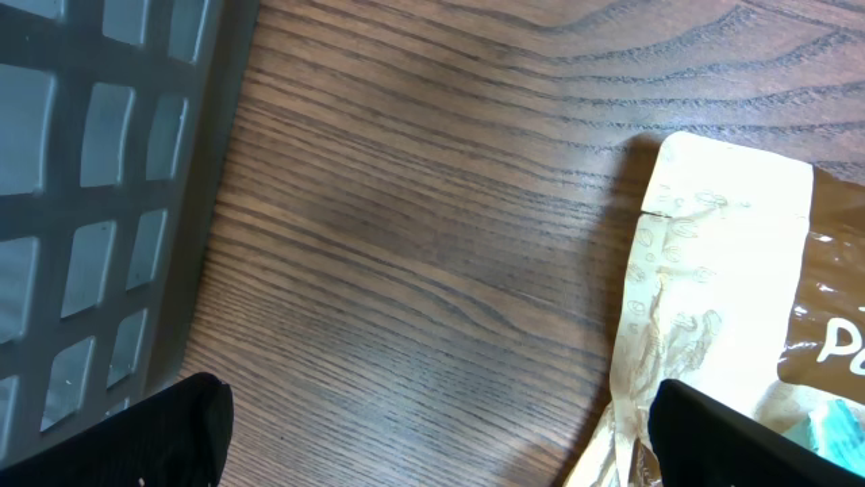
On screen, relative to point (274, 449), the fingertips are higher.
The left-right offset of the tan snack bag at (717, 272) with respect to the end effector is 8.2 cm to the right.
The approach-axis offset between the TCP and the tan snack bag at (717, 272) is 3.9 cm.
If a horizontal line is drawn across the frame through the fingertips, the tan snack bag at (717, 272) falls above it.
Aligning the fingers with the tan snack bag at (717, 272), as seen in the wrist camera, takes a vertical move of 1.0 cm up.
